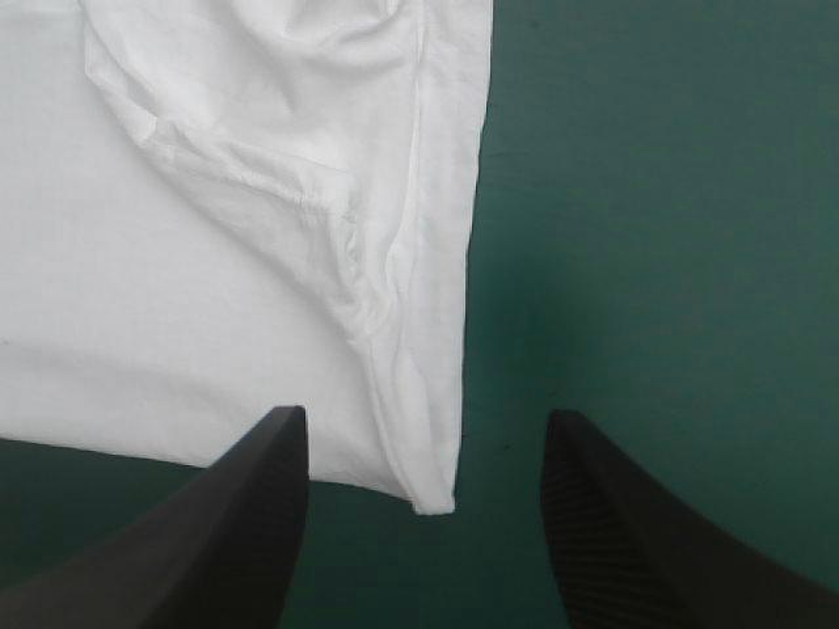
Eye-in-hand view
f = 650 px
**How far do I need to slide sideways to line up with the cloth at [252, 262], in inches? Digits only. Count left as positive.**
3.0

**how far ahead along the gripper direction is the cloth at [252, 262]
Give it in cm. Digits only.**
16.9

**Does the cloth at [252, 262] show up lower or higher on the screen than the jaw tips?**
higher

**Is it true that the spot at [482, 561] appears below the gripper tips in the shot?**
yes

